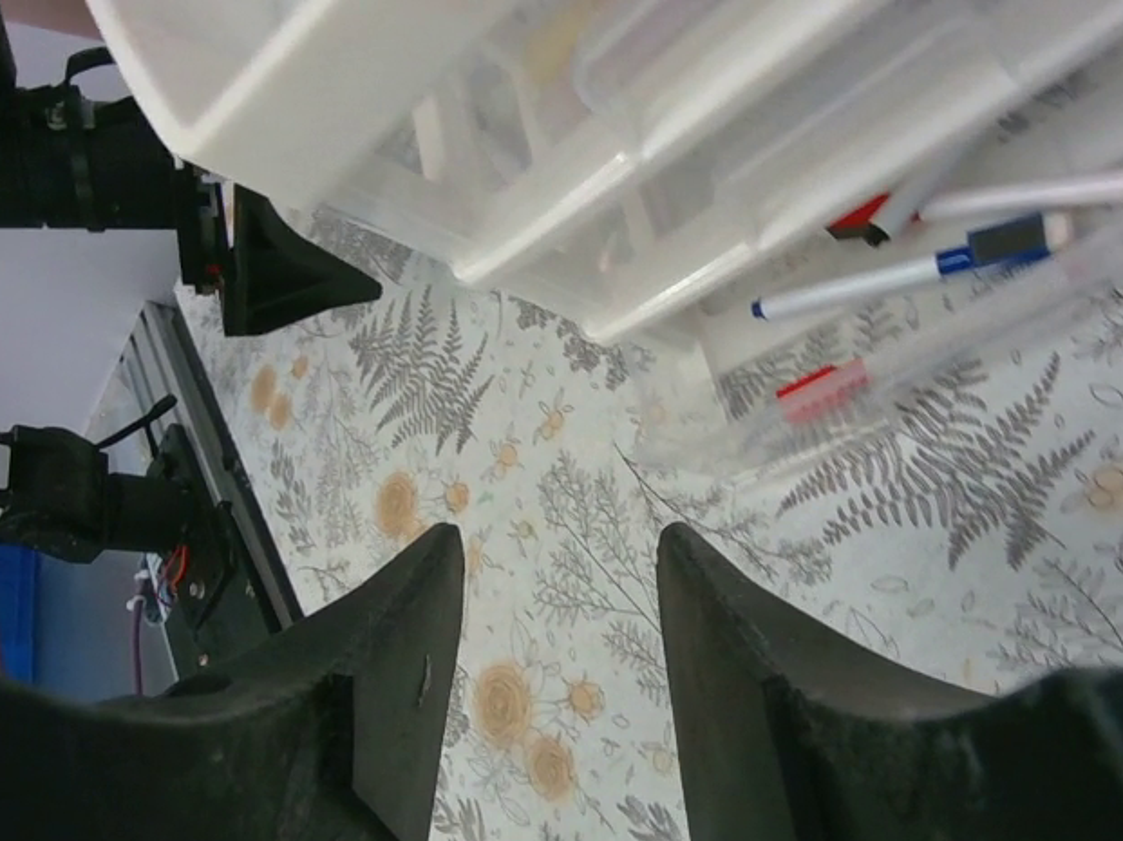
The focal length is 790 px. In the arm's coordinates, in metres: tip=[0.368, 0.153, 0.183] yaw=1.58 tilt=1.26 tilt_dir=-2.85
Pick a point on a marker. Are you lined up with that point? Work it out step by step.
Marker: at (1015, 243)
Where the gripper would land if it went straight down: (892, 596)
Error right in the picture: about 0.061 m
Error up in the picture: about 0.107 m
Picture right, in the arm's axes = (cos(yaw), sin(yaw)) = (cos(1.58), sin(1.58)) = (-0.009, 1.000)
Picture up, in the arm's axes = (-sin(yaw), cos(yaw)) = (-1.000, -0.009)
Move = error right * picture right + error up * picture up = 0.061 * (-0.009, 1.000) + 0.107 * (-1.000, -0.009) = (-0.108, 0.060) m
Goal = tip + move = (0.368, 0.153) + (-0.108, 0.060) = (0.260, 0.213) m
Distance to move = sqrt((-0.108)^2 + 0.060^2) = 0.124 m
Lined up (within 0.02 m)? 0.124 >= 0.02, so no
